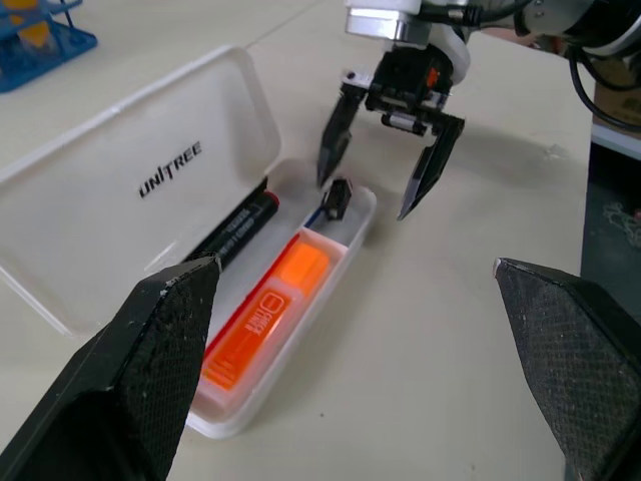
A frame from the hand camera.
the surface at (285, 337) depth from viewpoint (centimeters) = 22.2
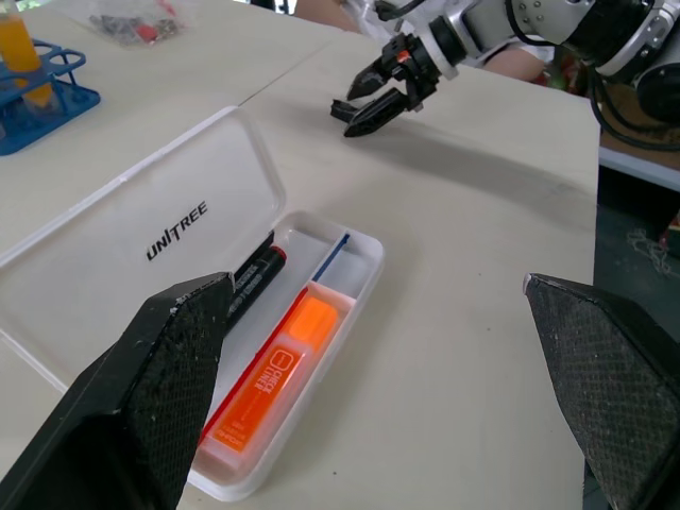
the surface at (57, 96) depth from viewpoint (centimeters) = 42.1
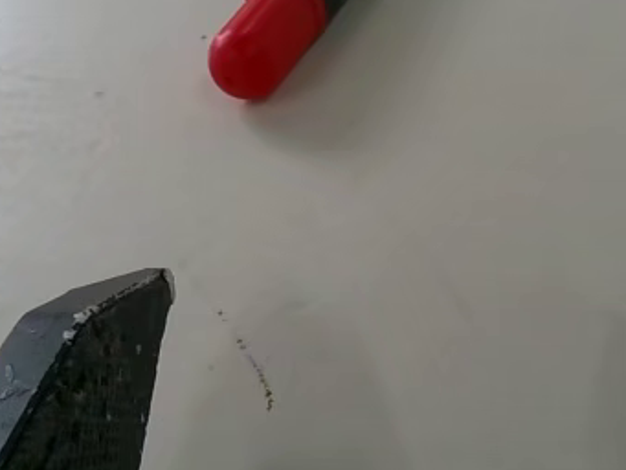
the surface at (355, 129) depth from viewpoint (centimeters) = 15.7
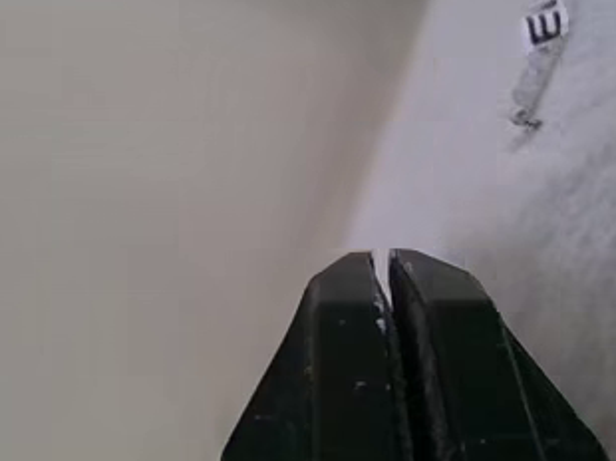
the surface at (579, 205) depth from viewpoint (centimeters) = 10.5
